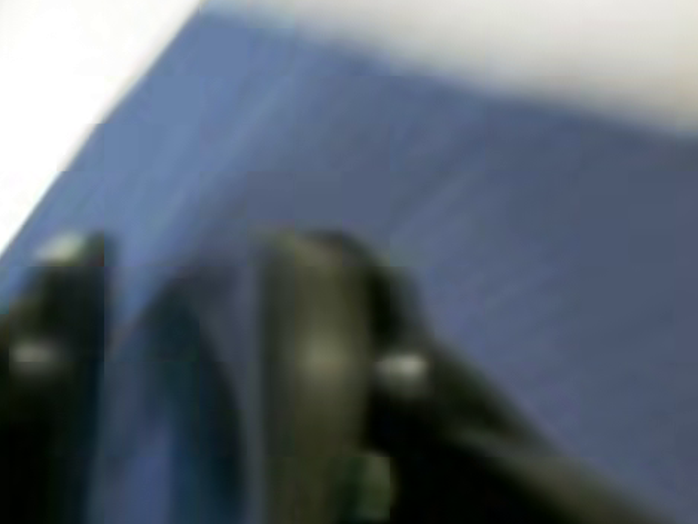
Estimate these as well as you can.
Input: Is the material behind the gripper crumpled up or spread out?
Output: It looks spread out and mostly smooth.
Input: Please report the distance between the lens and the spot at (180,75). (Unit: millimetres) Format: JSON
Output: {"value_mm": 185}
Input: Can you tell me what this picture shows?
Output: A blurry close-up of dark gripper parts in front of a broad blue, fabric-like surface, with a pale background at the top.
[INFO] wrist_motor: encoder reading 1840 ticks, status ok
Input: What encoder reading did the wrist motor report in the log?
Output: 1840 ticks
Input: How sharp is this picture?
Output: Very blurry, with little detail.
